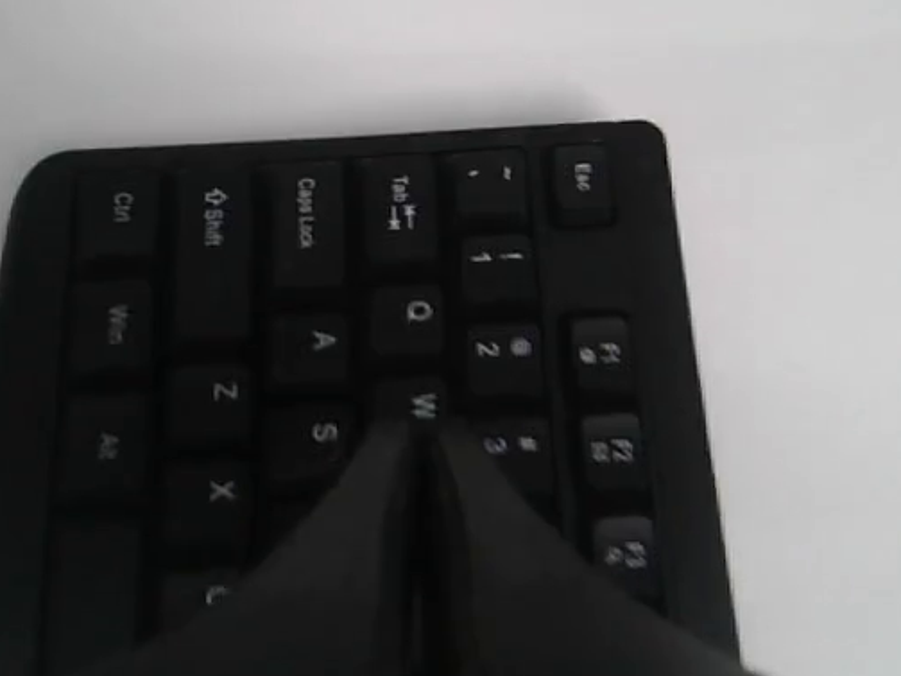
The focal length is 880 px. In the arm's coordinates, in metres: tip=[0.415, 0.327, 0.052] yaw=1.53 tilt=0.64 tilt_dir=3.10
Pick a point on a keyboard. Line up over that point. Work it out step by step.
Keyboard: pixel (214, 311)
Going straight down, the gripper lands at: (407, 531)
Gap right in the image: about -0.039 m
Gap up in the image: about 0.040 m
Image right, in the arm's axes = (cos(yaw), sin(yaw)) = (cos(1.53), sin(1.53)) = (0.041, 0.999)
Image up, in the arm's axes = (-sin(yaw), cos(yaw)) = (-0.999, 0.041)
Move = gap right * image right + gap up * image up = -0.039 * (0.041, 0.999) + 0.040 * (-0.999, 0.041) = (-0.042, -0.037) m
New position = tip + move = (0.415, 0.327) + (-0.042, -0.037) = (0.373, 0.290) m
Distance to move = sqrt((-0.042)^2 + (-0.037)^2) = 0.056 m
Lined up before the move (within 0.02 m)? 0.056 >= 0.02, so no
